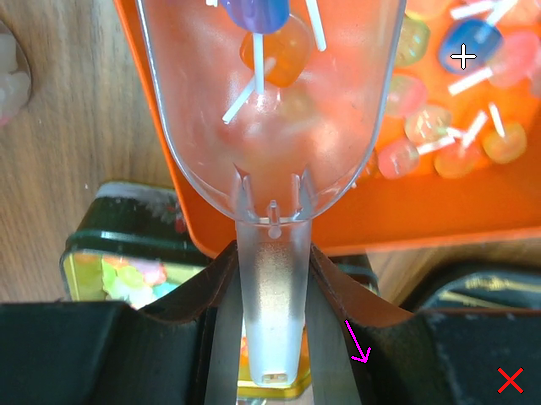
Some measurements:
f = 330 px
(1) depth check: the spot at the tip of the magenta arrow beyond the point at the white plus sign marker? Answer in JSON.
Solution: {"estimate": false}
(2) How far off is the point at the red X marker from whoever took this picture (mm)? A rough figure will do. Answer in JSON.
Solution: {"estimate_mm": 30}
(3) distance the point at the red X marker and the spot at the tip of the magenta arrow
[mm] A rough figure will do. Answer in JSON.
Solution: {"estimate_mm": 25}
